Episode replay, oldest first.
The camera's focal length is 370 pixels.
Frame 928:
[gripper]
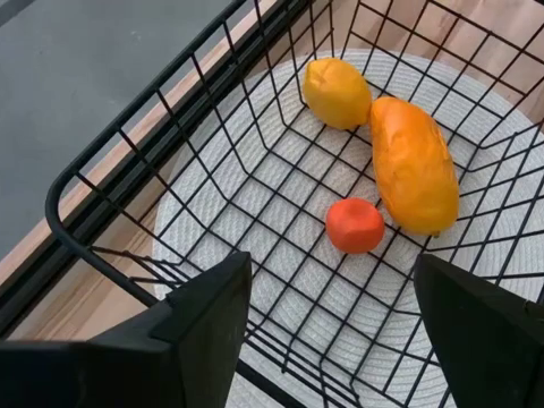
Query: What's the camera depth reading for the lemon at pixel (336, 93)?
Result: 11.6 in.
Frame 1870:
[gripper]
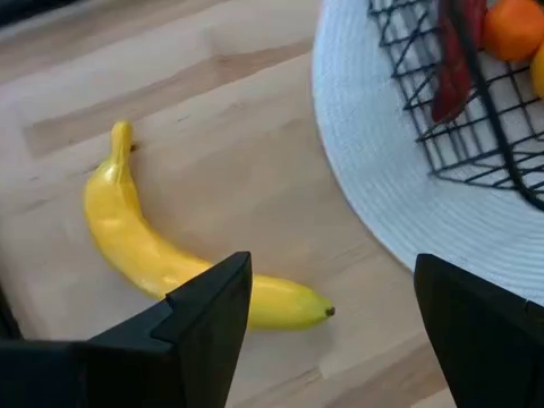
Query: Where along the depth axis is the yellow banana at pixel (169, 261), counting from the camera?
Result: 9.2 in.
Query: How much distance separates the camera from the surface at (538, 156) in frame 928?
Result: 12.6 in.
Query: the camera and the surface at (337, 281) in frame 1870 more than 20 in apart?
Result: No.
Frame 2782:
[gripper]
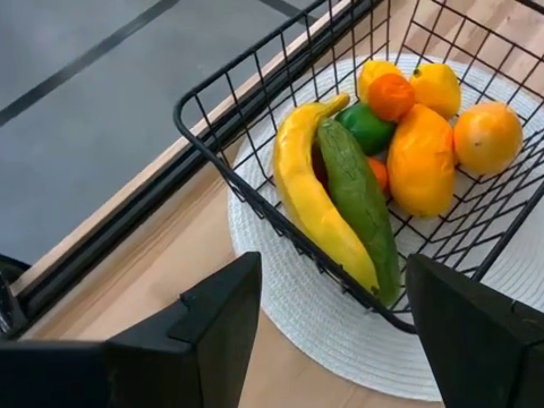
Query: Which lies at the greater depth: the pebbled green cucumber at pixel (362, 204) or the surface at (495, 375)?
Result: The pebbled green cucumber at pixel (362, 204).
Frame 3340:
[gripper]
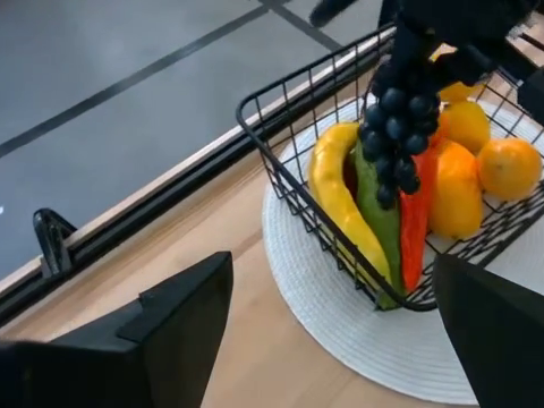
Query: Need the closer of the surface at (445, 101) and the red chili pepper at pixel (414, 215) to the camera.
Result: The red chili pepper at pixel (414, 215).
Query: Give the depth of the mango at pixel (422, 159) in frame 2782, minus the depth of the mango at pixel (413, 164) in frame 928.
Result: 2.4 in.
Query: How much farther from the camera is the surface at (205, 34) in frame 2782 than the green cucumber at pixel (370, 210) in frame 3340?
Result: 52.8 in.
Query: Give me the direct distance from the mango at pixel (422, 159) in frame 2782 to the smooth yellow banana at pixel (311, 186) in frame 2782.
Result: 4.1 in.
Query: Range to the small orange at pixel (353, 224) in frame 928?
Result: 10.2 in.
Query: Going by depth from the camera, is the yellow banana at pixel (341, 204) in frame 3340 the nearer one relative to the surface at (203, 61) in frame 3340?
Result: Yes.
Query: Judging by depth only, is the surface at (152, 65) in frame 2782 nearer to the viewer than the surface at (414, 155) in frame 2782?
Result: No.
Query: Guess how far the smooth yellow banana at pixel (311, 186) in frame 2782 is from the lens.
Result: 11.9 in.
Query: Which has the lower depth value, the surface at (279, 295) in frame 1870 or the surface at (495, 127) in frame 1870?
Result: The surface at (495, 127) in frame 1870.
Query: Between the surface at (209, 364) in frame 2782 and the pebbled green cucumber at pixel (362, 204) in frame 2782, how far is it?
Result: 9.8 in.
